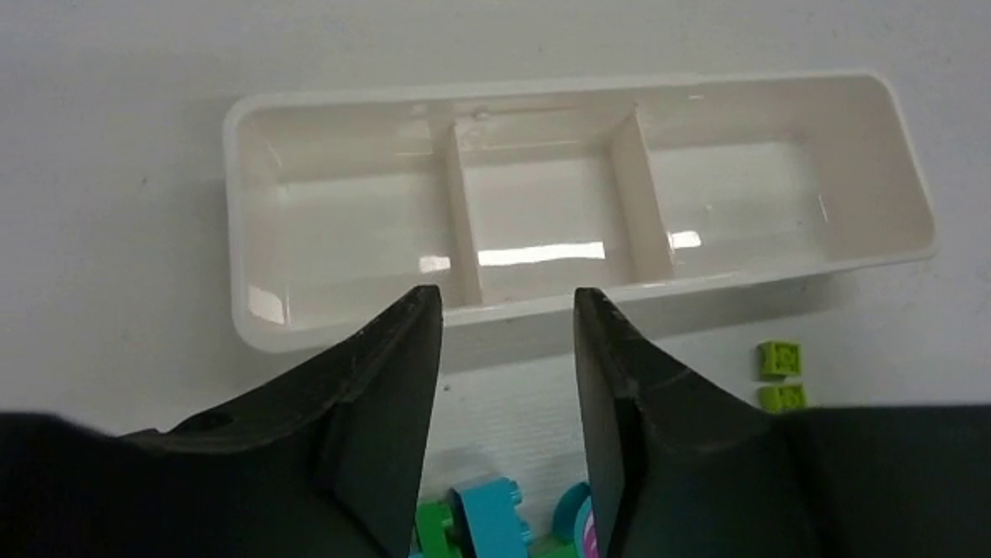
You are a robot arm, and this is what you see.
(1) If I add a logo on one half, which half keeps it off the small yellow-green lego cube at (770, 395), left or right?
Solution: Left
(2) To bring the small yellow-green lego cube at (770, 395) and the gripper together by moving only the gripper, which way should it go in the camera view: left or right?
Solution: Right
